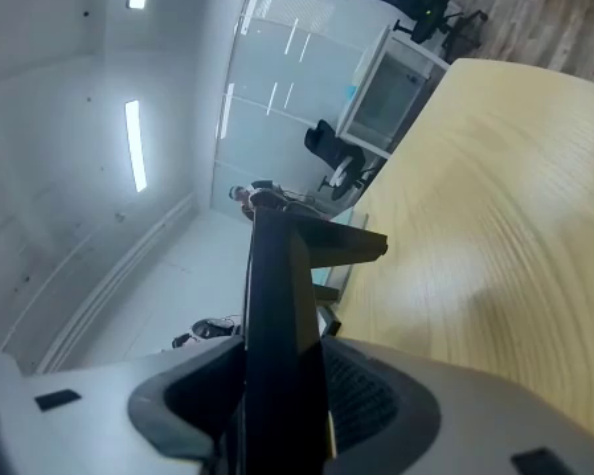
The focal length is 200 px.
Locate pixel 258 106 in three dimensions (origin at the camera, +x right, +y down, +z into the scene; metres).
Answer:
(-0.489, -1.750, 2.361)

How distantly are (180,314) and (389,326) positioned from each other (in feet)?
10.362

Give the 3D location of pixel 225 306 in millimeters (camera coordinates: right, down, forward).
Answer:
(-1110, 1081, 2910)

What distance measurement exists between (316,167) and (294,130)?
1.957 feet

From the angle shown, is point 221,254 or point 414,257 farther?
point 221,254

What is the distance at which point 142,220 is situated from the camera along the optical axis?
9.029 feet

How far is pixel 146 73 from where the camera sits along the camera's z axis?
5.572 feet

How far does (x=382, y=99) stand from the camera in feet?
6.577

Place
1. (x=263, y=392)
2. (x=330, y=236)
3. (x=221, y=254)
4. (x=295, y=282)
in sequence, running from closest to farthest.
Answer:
(x=263, y=392), (x=295, y=282), (x=330, y=236), (x=221, y=254)

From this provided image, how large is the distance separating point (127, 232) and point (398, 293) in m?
3.647

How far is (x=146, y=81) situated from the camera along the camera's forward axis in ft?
5.794

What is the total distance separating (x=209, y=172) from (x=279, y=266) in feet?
11.988

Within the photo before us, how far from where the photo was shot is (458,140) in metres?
0.184

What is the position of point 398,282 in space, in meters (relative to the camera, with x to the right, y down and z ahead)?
(0.113, 0.049, 0.207)

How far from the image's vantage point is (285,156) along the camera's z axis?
9.058ft

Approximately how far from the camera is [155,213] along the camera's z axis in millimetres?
2986

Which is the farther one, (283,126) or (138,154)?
(283,126)

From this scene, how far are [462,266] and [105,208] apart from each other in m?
3.542

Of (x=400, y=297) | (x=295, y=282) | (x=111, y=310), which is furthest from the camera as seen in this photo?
(x=111, y=310)

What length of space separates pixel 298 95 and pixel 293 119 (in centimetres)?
31.1

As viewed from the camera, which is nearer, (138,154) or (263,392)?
(263,392)

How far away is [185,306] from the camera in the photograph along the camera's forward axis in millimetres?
2668

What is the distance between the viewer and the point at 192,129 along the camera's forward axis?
8.964 feet
